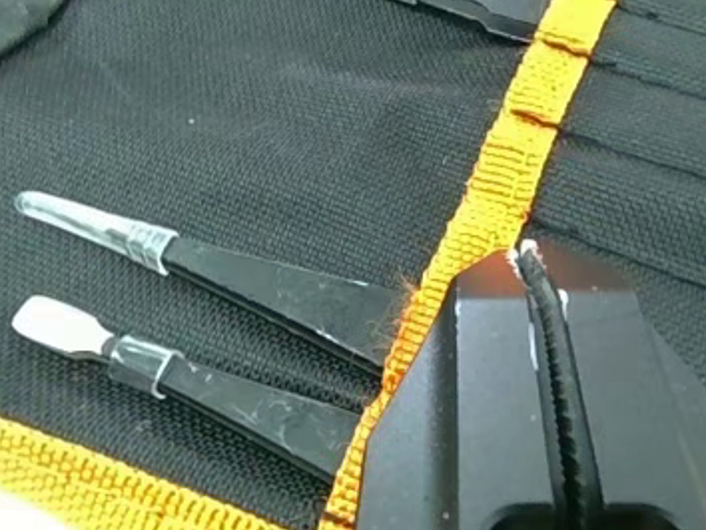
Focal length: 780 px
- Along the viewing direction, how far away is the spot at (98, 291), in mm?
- 115 mm
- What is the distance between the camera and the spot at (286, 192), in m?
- 0.121 m
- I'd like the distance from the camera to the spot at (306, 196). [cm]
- 12.0 cm
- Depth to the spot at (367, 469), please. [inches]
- 2.6 in
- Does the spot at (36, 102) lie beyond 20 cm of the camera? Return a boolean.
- false
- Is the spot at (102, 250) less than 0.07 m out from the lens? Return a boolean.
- false
